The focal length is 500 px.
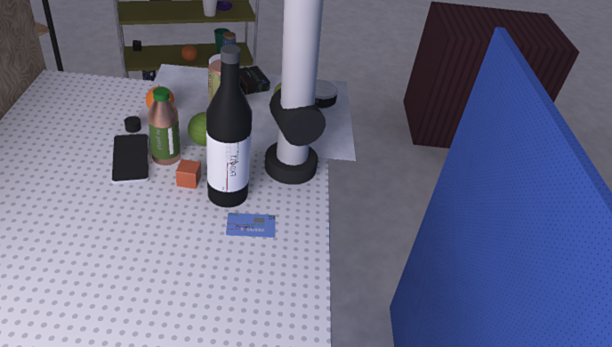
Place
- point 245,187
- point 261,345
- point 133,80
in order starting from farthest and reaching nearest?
point 133,80 > point 245,187 > point 261,345

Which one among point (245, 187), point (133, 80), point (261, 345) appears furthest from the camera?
point (133, 80)

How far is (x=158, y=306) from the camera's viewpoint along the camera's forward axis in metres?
0.748

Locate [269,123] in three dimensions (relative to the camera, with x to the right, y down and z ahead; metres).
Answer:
(-0.082, -0.114, 1.130)

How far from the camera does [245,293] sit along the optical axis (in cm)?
78.5

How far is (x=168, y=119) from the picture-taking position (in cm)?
91.8

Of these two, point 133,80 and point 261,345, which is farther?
point 133,80

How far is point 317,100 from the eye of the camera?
1179mm

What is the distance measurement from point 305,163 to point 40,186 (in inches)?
19.47

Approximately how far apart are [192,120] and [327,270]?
0.415 metres

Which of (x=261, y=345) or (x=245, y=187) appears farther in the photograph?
(x=245, y=187)

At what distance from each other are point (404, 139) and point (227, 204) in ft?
5.968

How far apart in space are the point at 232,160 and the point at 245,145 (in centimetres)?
3.4

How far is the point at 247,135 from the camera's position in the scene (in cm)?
83.3

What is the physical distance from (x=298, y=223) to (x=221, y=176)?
0.164 metres

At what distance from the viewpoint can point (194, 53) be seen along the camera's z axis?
241.6 cm

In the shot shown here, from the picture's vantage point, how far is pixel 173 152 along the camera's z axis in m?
0.974

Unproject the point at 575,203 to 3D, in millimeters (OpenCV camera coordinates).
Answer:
(400, 44, 763)

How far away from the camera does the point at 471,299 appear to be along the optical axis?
111.0 centimetres

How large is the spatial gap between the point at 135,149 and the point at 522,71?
771mm

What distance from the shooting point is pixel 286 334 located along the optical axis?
739 mm

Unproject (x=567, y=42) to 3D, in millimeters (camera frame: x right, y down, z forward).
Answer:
(1163, -586, 2271)
